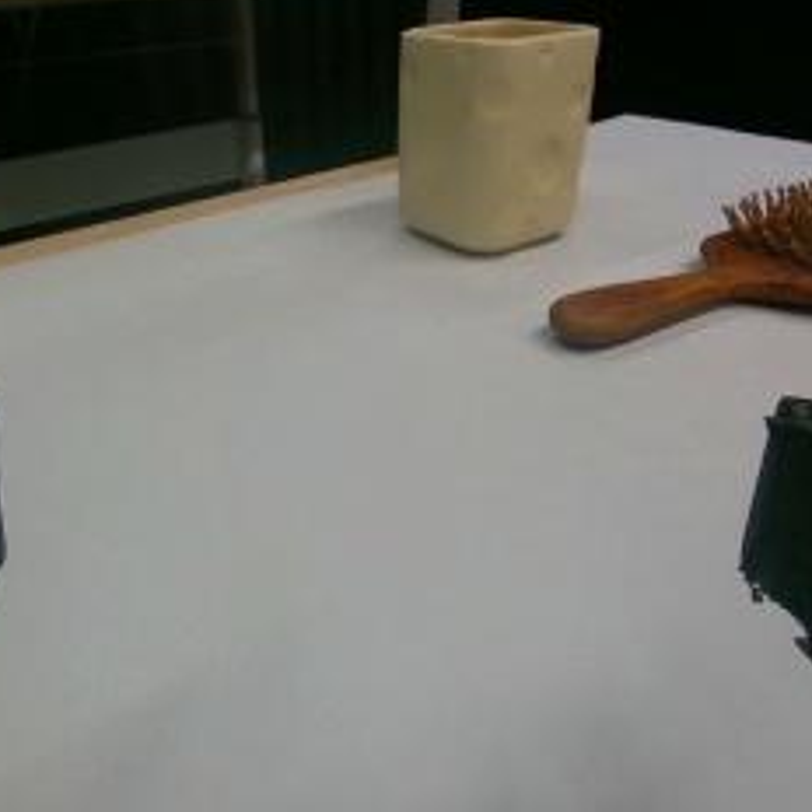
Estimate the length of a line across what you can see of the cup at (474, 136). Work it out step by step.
Real size ~ 9.9 cm
Edge pixels: (400, 136), (586, 136)
Apparent size = 586 - 400 = 186 px
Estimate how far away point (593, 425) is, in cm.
27.4
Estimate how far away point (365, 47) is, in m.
2.257
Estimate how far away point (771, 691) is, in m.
0.177
